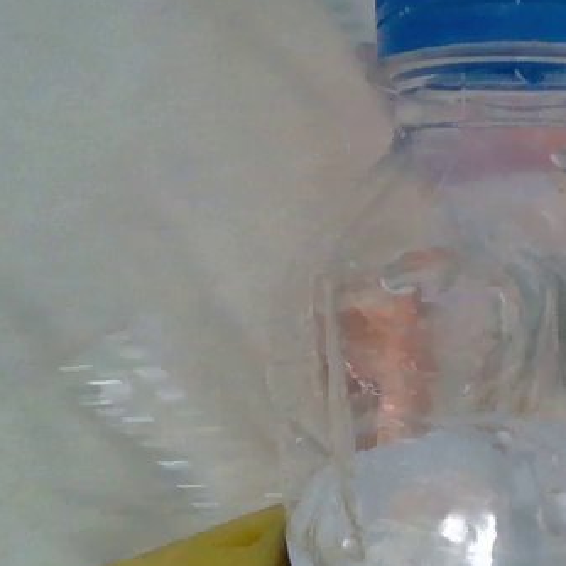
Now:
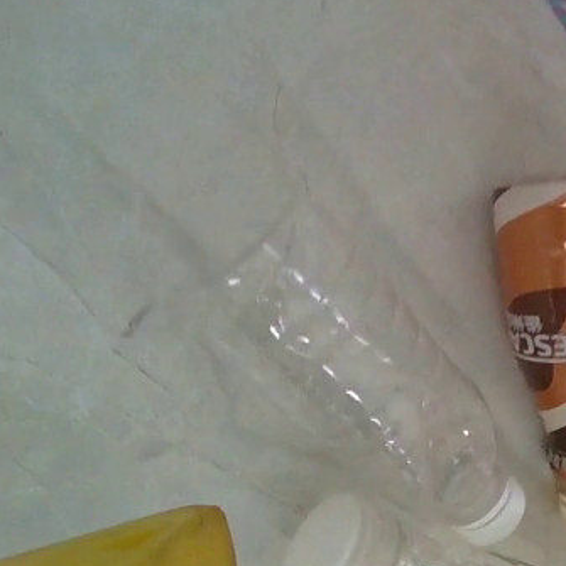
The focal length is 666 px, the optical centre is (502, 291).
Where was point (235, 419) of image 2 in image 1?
[53, 478]
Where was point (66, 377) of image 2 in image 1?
out of view
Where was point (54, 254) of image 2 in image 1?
out of view
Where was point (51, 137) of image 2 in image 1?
out of view
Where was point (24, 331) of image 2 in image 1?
out of view
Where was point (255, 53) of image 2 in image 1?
[113, 150]
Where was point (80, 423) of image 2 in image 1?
out of view
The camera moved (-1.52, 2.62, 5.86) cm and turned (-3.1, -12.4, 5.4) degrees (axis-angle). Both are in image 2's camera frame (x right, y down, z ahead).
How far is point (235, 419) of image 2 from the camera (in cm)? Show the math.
Same point in image 1: (53, 478)
Lens distortion: too large to triangulate
Depth by eye: about 22.9 cm
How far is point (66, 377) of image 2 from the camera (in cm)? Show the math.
Same point in image 1: out of view, so can't triangulate
Depth by eye: about 19.8 cm
